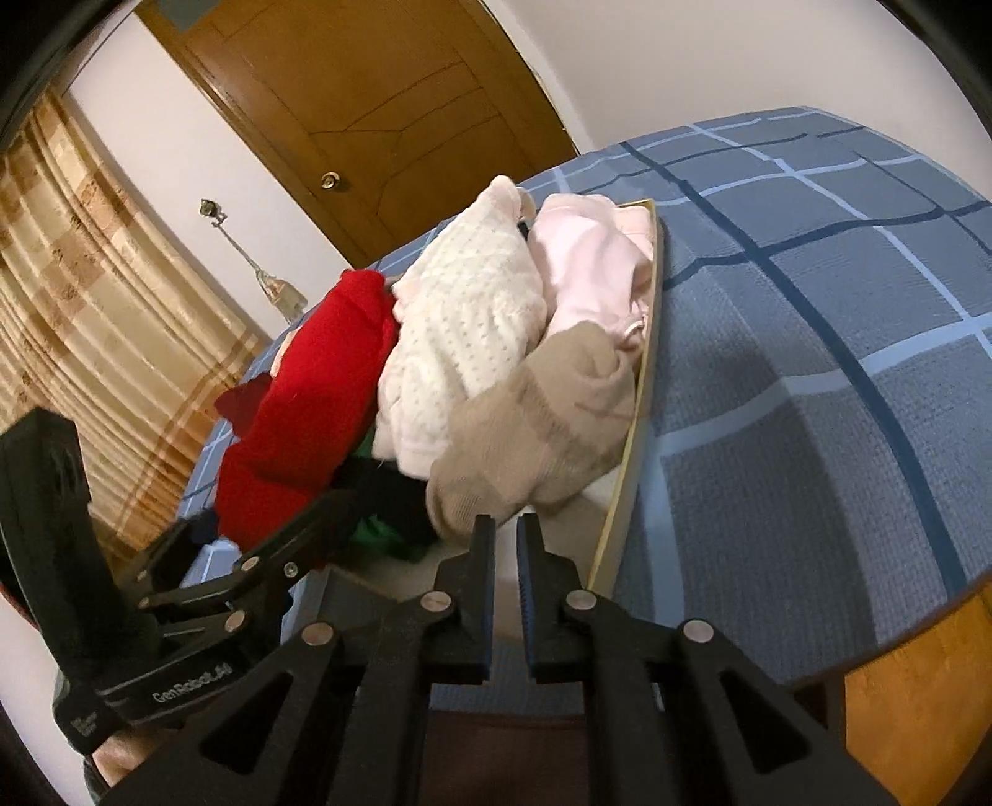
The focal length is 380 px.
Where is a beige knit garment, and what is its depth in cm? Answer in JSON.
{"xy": [549, 429], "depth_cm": 11.5}
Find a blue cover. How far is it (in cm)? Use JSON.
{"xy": [814, 508], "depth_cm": 9.0}
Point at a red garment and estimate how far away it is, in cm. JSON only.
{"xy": [318, 407], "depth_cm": 15.2}
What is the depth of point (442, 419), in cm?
14.1
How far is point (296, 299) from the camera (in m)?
1.177
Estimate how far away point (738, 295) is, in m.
0.158
